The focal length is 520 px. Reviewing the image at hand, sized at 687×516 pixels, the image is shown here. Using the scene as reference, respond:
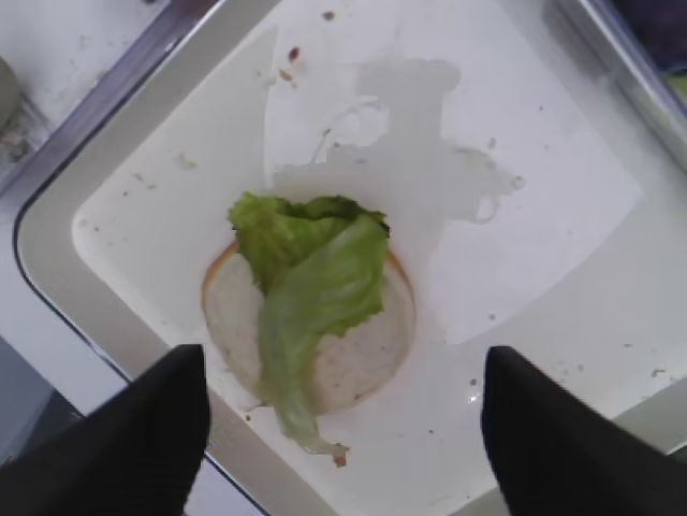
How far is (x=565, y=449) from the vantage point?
0.080 m

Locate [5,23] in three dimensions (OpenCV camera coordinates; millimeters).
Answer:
(-141, -91, 218)

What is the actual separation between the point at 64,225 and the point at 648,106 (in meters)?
0.239

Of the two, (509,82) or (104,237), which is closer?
(509,82)

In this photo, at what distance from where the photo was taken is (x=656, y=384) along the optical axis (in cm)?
23.5

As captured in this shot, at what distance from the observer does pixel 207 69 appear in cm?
21.4

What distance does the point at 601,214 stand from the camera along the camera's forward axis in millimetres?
216

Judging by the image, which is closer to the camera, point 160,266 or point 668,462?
point 668,462

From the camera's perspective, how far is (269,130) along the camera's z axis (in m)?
0.221

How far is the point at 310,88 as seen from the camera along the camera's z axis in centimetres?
21.4

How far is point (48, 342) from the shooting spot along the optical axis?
26.8 centimetres

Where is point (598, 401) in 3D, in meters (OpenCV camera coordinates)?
(0.115, 0.073, 0.241)

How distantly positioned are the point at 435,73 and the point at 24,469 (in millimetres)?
184

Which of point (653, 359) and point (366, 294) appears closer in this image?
point (366, 294)

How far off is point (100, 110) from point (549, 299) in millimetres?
203

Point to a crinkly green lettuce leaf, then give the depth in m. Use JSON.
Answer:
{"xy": [316, 286], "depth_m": 0.193}

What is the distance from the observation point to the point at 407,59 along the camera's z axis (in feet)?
0.678

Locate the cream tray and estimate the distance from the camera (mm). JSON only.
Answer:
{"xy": [118, 312], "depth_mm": 249}

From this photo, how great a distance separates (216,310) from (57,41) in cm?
13.0
